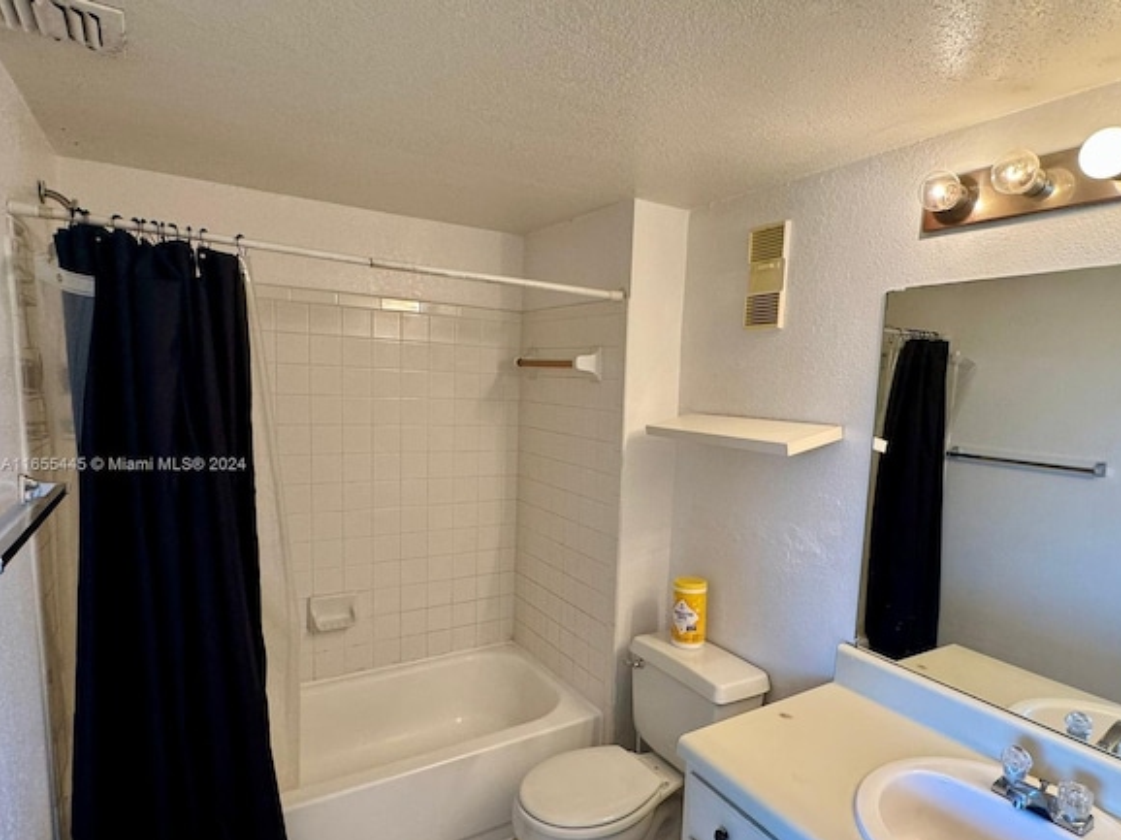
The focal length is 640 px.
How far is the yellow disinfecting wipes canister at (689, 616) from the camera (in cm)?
205.1
